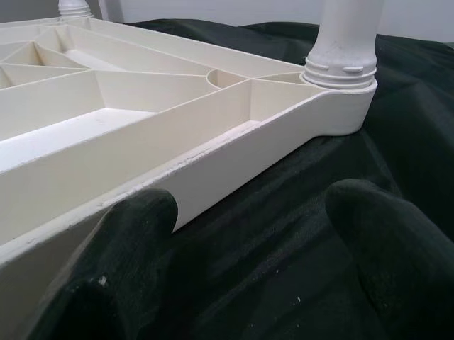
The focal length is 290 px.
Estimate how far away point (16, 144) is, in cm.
19.9
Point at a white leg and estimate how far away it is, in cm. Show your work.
Pixel: (341, 61)
Endpoints: (317, 39), (373, 46)
Size in the image = √((373 - 317)² + (46 - 39)²) = 56 px
Physical size ≈ 3.4 cm
Depth = focal length × physical size / size in the image = 290 × 3.4 / 56 = 17.6 cm
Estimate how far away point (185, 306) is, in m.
0.102
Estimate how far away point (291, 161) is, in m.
0.171
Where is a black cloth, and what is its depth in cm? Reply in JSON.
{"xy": [262, 267], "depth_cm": 11.6}
